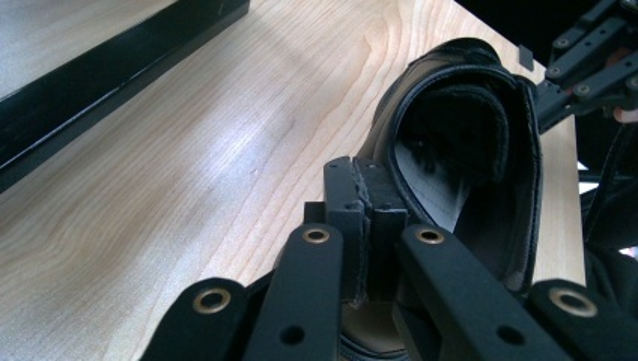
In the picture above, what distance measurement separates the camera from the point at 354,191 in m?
0.092

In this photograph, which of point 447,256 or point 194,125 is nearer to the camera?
point 447,256

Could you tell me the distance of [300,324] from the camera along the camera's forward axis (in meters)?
0.051

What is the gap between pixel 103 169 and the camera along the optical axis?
0.523 ft

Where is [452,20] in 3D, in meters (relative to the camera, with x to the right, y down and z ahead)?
(0.161, -0.194, 0.393)

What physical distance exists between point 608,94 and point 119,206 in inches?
10.55

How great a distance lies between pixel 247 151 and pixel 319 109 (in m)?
0.068

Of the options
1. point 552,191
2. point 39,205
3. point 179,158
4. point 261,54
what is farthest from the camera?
point 552,191

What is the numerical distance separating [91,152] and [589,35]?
0.937 feet

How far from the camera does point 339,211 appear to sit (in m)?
0.082

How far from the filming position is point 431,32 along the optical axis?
1.173ft

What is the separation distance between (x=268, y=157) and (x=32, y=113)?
0.114m

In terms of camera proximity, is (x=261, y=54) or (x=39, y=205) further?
(x=261, y=54)

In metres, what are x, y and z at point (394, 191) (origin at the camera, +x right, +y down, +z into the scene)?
(0.021, 0.003, 0.093)

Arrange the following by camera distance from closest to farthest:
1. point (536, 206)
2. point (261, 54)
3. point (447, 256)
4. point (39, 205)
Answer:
point (447, 256)
point (536, 206)
point (39, 205)
point (261, 54)

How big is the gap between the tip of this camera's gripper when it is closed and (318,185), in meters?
0.092

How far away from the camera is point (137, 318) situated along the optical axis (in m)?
0.136

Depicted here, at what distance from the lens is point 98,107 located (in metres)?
0.165

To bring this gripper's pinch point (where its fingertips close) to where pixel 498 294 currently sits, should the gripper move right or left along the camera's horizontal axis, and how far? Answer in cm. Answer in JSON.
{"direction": "right", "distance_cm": 2.2}

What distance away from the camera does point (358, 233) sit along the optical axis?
0.082m

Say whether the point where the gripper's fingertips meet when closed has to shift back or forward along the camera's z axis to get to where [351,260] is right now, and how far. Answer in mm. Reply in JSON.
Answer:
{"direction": "back", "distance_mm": 28}

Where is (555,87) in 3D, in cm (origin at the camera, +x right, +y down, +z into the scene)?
(14.1, -5.5, 19.3)

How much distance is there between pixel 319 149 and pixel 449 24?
28.0 centimetres

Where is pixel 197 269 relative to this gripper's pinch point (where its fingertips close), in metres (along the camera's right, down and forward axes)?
(-0.067, 0.040, 0.042)

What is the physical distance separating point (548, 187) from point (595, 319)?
0.298 meters

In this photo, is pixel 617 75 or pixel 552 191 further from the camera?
pixel 552 191

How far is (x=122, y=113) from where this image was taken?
0.177 m
